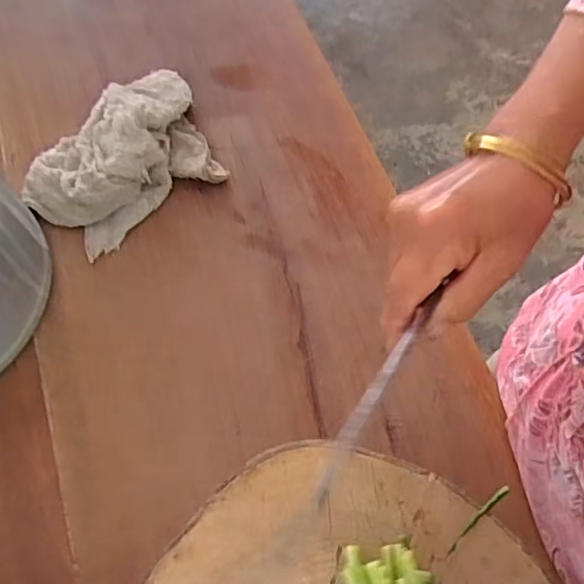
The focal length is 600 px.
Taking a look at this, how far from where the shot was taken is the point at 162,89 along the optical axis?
633 millimetres

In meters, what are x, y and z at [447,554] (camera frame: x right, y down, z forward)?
(0.100, 0.168, 0.370)

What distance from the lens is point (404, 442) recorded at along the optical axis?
0.499m

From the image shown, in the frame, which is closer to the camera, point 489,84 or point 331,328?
point 331,328

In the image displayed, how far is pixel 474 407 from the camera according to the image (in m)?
0.510

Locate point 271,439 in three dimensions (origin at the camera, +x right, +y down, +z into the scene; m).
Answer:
(-0.017, 0.127, 0.511)

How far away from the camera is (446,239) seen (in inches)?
11.21

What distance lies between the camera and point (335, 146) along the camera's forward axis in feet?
2.080

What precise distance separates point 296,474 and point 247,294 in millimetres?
212

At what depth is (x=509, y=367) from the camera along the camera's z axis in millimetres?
501

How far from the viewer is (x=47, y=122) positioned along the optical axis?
662mm

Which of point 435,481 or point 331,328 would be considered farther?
point 331,328

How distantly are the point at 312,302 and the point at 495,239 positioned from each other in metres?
0.279

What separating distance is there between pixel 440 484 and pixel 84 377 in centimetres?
31.7

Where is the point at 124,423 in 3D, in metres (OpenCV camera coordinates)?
(-0.143, 0.113, 0.514)

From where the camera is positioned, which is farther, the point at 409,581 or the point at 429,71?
the point at 429,71

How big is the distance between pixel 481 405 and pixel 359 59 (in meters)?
1.291

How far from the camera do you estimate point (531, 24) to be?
166.4 centimetres

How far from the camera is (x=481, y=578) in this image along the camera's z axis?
364 mm

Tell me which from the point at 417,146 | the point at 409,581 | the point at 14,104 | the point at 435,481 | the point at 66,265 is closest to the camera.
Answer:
the point at 409,581

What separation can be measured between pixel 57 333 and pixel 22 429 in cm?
8.7

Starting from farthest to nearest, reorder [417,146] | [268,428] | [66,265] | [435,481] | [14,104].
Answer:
[417,146] → [14,104] → [66,265] → [268,428] → [435,481]

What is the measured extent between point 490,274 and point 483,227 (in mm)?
27
